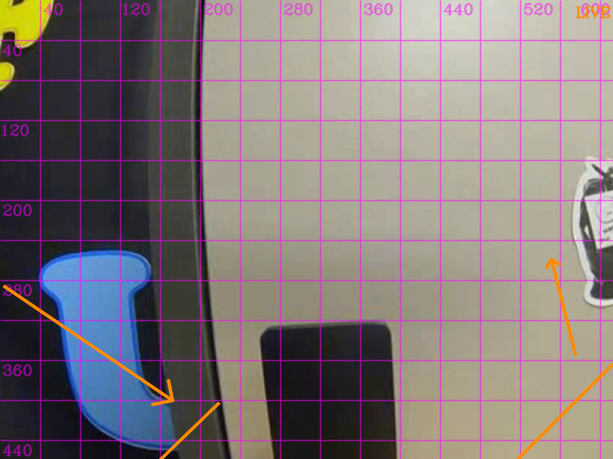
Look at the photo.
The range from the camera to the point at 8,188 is 53.8 cm.
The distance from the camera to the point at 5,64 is 54.4 cm.
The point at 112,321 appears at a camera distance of 54.3 cm.
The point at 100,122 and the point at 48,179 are 10.1 cm apart.
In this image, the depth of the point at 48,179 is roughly 54.6 cm.
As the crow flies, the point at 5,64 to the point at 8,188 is 20.5 cm.
